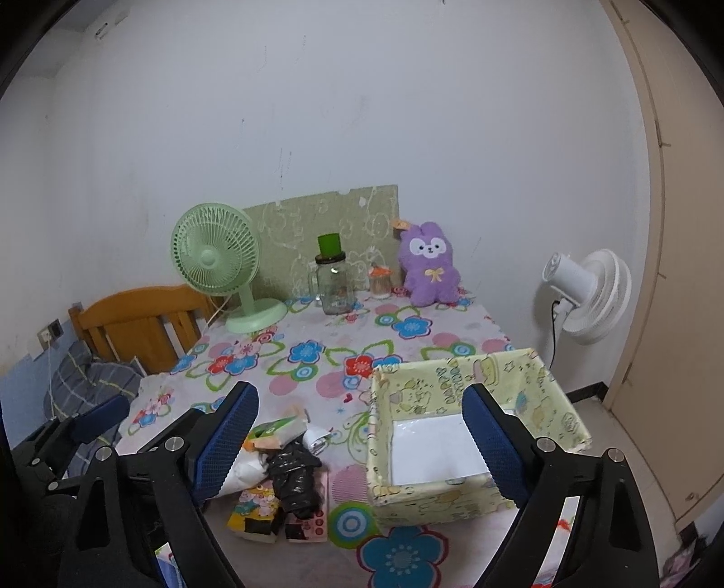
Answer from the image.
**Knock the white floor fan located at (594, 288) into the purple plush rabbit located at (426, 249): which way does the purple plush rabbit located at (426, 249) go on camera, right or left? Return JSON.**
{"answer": "left"}

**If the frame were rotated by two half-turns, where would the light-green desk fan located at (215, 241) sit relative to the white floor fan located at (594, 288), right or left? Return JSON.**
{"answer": "left"}

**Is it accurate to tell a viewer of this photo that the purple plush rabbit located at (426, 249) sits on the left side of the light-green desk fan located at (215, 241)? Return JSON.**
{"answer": "no"}

